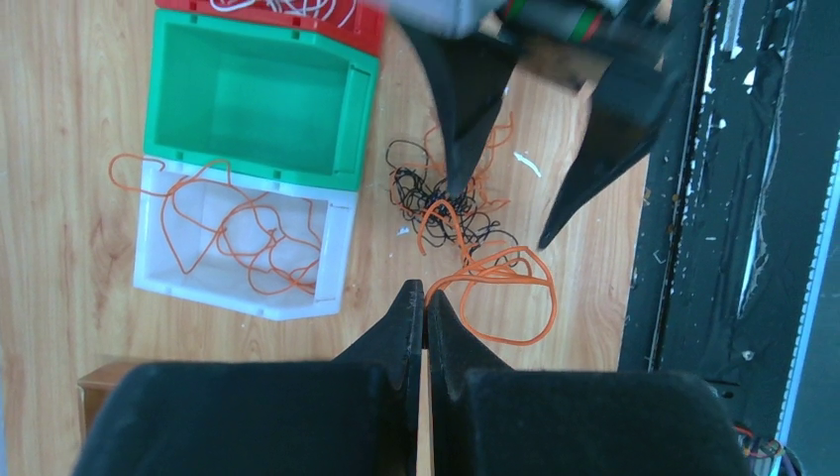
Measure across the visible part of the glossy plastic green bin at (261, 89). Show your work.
Actual size: about 18.6 cm
Edge pixels: (151, 84), (370, 118)
Size in pixels = sqrt((370 - 151)^2 + (118 - 84)^2) = 222 px
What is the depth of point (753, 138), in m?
0.38
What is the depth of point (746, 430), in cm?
41.7
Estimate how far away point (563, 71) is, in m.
0.19
